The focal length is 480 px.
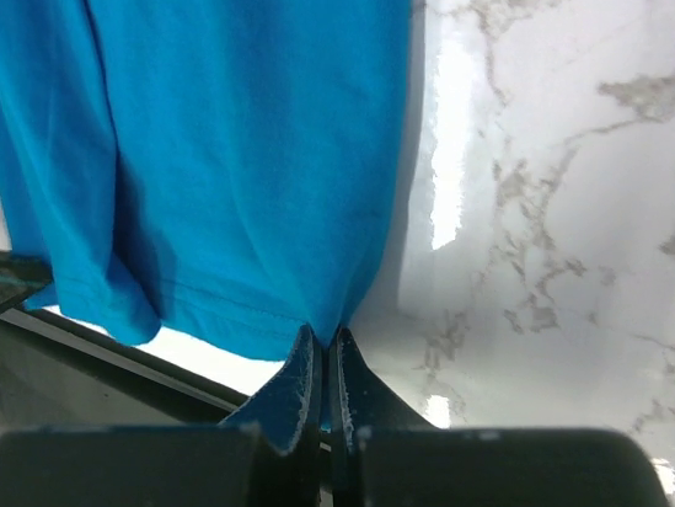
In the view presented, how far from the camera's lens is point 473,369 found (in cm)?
13.0

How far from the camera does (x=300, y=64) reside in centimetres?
12.8

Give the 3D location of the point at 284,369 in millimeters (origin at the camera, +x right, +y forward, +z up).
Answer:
(-12, 105, -26)

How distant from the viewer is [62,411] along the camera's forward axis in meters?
0.288

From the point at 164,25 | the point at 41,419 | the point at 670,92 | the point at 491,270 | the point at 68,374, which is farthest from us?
the point at 41,419

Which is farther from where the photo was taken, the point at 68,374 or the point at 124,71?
the point at 68,374

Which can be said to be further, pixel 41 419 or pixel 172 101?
pixel 41 419

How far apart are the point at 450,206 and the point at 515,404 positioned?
55 millimetres

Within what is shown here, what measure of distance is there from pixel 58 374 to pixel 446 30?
28.0cm

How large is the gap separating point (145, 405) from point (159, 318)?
0.208 ft

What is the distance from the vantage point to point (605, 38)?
0.305 feet

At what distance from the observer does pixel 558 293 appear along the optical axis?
0.367 feet

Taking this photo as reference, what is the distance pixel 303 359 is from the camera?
11.2cm

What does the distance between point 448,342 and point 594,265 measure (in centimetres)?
4.3

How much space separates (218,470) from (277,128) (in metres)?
0.116

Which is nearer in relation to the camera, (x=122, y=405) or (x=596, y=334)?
(x=596, y=334)

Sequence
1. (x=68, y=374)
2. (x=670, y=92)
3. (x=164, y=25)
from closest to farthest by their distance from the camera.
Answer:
(x=670, y=92)
(x=164, y=25)
(x=68, y=374)

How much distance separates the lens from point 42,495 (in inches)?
1.21

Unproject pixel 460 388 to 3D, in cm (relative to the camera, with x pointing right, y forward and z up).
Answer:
(3.5, 13.4, -3.8)

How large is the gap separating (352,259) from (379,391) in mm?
49

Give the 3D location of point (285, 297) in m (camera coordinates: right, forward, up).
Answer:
(-0.017, 0.155, -0.014)

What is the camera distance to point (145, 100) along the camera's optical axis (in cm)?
16.5

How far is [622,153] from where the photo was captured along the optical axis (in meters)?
0.097
